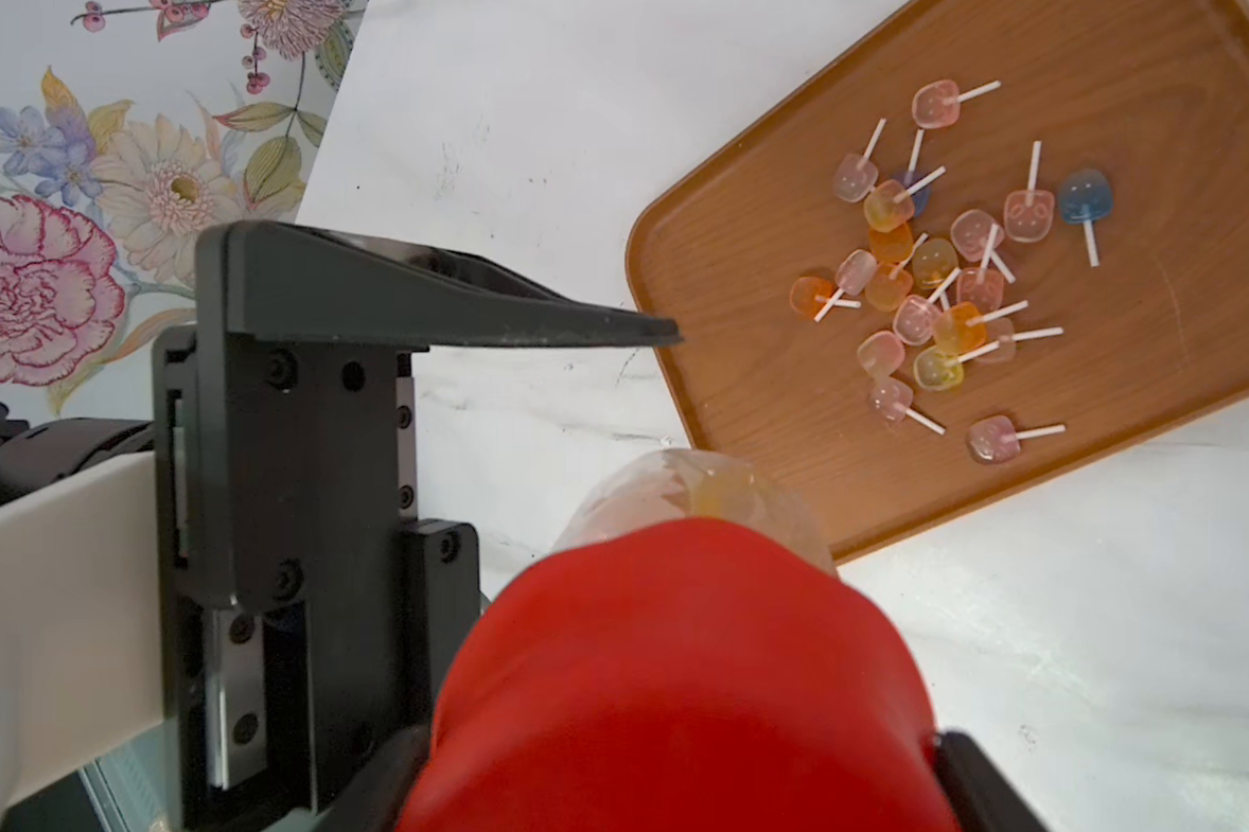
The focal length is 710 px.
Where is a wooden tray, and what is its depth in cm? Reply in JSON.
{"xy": [1247, 279], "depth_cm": 29.0}
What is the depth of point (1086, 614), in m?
0.32
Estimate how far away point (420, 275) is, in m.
0.12
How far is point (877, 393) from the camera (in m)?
0.36
